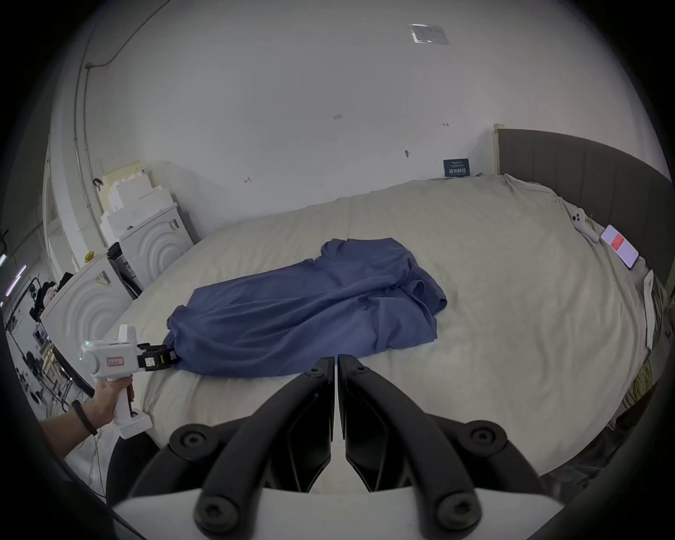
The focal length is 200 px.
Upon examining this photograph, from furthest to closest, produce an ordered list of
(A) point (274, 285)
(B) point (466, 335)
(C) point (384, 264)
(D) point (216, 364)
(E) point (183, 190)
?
1. (E) point (183, 190)
2. (A) point (274, 285)
3. (C) point (384, 264)
4. (D) point (216, 364)
5. (B) point (466, 335)

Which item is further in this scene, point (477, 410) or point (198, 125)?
point (198, 125)

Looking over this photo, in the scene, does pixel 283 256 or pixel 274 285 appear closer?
pixel 274 285

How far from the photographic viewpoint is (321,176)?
3.570ft

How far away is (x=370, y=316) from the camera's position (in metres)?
0.292

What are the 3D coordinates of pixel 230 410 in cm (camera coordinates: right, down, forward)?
(-16.1, 20.9, 22.4)

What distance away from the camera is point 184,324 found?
390mm

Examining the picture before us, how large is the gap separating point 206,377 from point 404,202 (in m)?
0.818

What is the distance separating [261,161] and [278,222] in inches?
18.73

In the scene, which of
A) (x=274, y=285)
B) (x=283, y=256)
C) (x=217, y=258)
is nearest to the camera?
(x=274, y=285)

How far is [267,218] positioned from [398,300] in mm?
997

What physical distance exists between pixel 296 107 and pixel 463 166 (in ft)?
3.434

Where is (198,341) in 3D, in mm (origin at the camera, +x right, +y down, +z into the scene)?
(-296, 151, 340)

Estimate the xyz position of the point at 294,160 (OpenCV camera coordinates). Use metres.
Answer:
(-0.252, -0.647, 1.043)

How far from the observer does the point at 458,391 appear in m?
0.184

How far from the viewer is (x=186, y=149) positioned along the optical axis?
38.50 inches

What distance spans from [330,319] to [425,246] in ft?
0.948

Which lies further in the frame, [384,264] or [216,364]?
[384,264]

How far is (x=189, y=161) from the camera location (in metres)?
1.033

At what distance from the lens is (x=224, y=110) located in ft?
2.785

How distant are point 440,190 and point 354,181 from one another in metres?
0.511

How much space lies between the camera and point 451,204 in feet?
2.029

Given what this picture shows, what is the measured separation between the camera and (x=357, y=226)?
636mm
